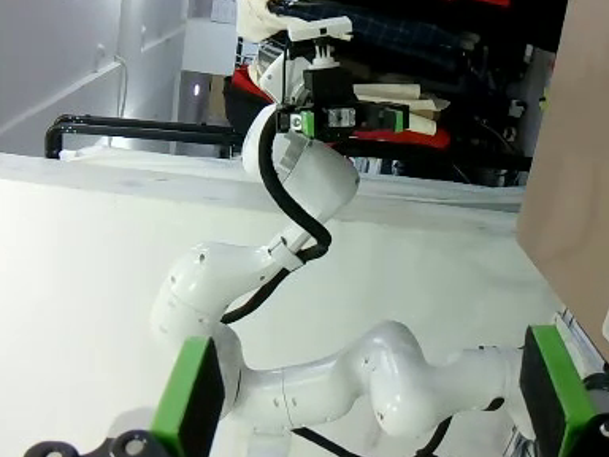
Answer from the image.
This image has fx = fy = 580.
The camera is separated from pixel 397,213 by one hundred ninety-nine centimetres.
The distance between the camera and pixel 53,51 comes out to two hundred eighty centimetres.
In this image, the depth of pixel 246,259 is roughly eighty-three centimetres.
The picture puts pixel 40,384 at a depth of two hundred twenty-four centimetres.
Seen from the camera, pixel 110,321 lies at a depth of two hundred eight centimetres.
The z-distance from the camera to pixel 64,372 is two hundred twenty centimetres.
From where the picture was taken, pixel 51,183 is about one hundred ninety-two centimetres away.
